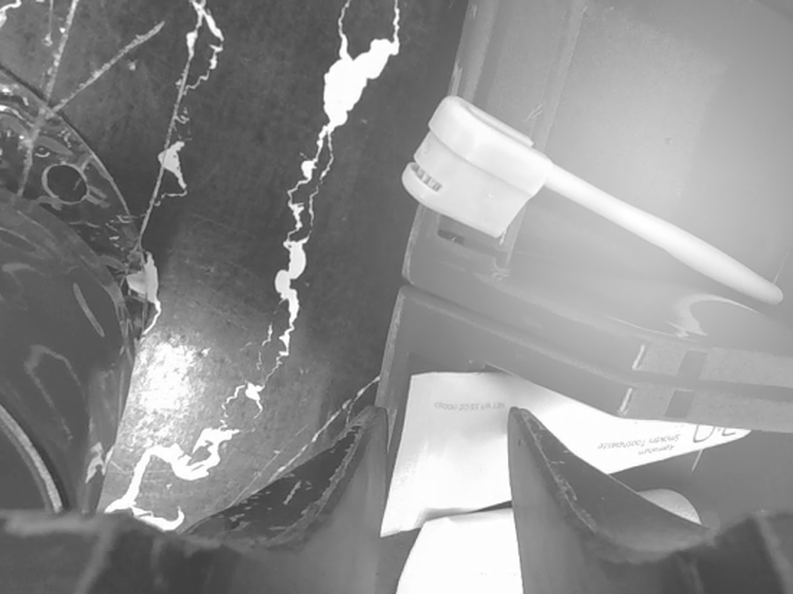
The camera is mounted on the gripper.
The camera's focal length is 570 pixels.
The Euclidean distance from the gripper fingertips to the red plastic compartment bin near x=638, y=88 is 128 millimetres.
